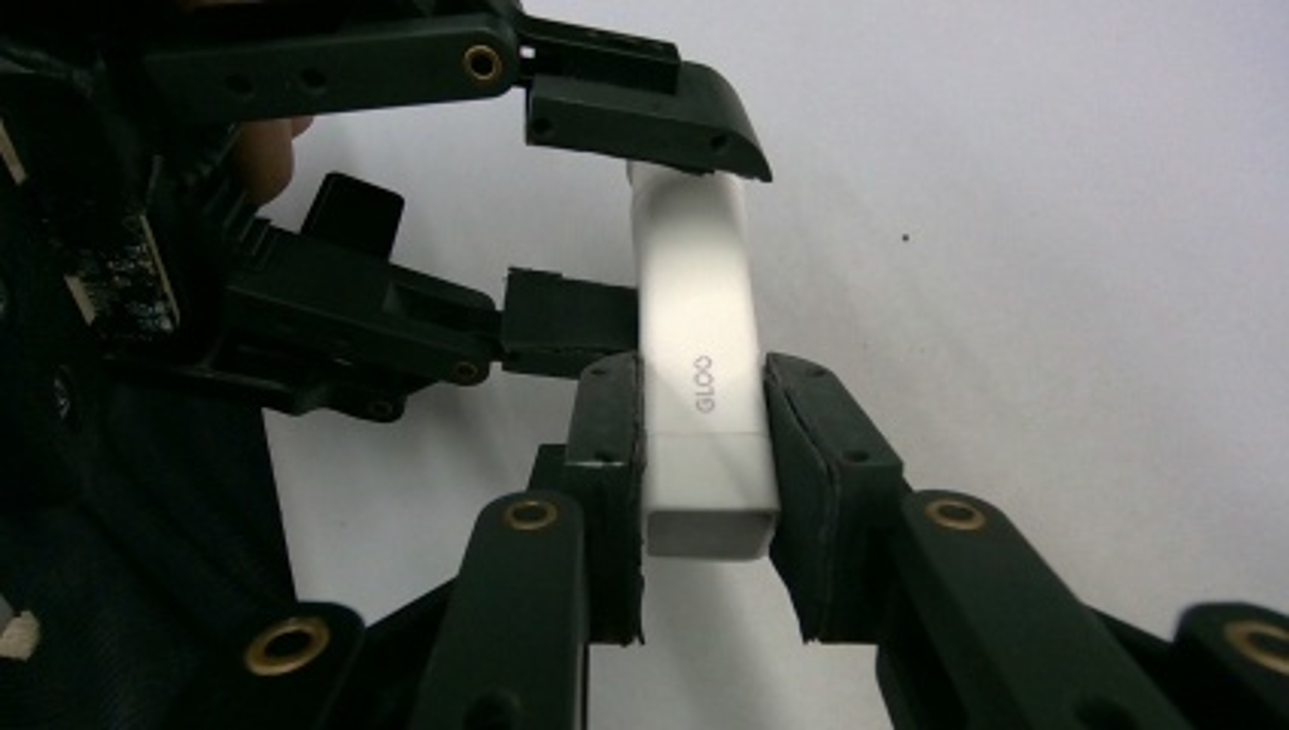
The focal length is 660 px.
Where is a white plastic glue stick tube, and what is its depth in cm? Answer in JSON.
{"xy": [709, 500], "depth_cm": 7.6}
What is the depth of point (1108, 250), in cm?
19.4
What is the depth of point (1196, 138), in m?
0.207
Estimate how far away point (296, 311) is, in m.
0.120
